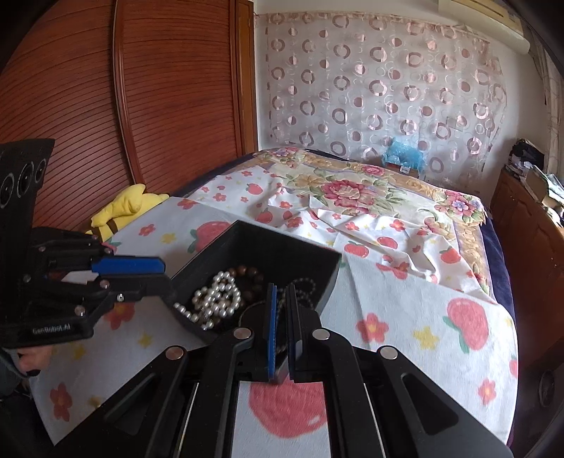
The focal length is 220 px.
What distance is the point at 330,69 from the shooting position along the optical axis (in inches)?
57.22

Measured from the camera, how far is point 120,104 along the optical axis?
21.29 inches

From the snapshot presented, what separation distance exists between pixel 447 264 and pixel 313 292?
56.2cm

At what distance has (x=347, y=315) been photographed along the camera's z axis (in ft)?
0.697

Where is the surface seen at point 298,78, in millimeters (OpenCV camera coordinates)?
(159, -1490, 1635)

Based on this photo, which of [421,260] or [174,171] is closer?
[421,260]

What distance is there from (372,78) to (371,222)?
4.782 ft

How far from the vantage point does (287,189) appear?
1.014 meters

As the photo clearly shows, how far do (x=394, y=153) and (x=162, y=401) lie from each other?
2.040 metres

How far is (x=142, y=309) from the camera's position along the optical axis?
21.6cm

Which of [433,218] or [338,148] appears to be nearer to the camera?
[433,218]

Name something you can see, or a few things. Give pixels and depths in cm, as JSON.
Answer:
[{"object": "black jewelry box", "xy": [219, 247], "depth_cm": 23.4}, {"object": "bed", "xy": [370, 211], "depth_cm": 86.5}]

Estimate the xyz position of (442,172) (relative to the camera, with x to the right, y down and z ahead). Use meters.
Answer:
(1.407, -0.572, 1.449)

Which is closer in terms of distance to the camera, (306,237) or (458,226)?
(306,237)

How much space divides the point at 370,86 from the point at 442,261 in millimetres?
1624

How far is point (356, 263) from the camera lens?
0.270m

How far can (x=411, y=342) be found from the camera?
0.177 m

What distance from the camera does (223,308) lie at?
19.8cm
